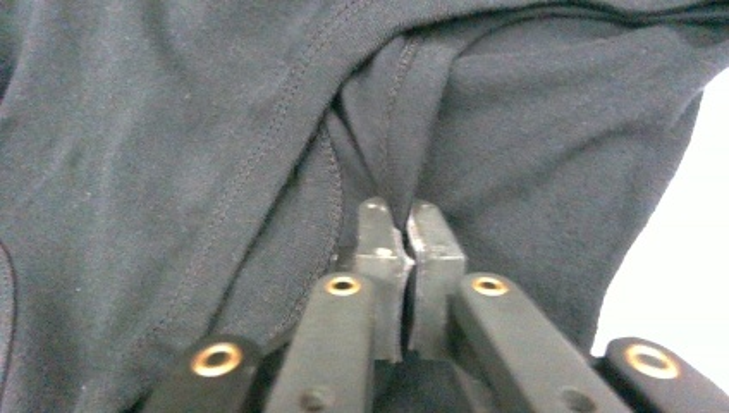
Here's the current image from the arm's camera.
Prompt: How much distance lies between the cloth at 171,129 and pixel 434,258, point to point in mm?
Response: 105 millimeters

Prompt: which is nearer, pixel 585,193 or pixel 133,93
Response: pixel 585,193

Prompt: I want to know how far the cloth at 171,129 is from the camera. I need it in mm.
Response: 130 millimeters

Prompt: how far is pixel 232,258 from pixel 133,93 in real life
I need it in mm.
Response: 79 millimeters

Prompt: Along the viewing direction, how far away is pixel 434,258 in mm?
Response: 74 millimeters

